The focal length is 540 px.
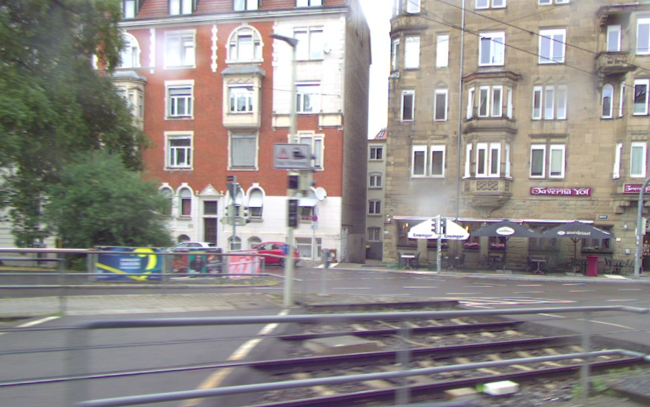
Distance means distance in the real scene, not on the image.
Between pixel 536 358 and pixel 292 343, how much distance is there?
3587mm

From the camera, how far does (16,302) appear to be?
9621 millimetres

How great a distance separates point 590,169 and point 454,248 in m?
9.26

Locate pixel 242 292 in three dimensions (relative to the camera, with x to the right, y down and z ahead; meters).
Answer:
(-1.80, 1.88, 11.75)

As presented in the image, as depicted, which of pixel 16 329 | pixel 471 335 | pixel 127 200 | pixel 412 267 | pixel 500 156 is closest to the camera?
pixel 16 329

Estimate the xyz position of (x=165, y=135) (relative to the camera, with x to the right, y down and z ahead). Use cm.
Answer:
(-1153, -471, 3973)

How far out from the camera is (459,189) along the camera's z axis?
3490 cm

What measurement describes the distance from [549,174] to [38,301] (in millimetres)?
31089

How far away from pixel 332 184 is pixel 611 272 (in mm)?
17491

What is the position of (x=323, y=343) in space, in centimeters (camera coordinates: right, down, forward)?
(-2, 184, 732)

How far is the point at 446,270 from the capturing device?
28.1 meters

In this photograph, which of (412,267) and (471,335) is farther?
(412,267)

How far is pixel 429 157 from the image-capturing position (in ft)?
117

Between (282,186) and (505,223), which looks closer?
(505,223)

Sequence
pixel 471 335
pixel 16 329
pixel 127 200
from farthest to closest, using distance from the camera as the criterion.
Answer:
pixel 127 200, pixel 471 335, pixel 16 329

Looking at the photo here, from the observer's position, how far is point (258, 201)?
3783 centimetres

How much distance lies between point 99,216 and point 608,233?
2940cm

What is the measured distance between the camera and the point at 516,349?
8.24 m

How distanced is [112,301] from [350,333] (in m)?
4.80

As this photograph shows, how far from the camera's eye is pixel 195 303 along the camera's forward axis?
10243 mm

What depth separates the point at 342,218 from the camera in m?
38.4

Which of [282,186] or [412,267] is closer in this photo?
[412,267]

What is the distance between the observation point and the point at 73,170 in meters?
17.7
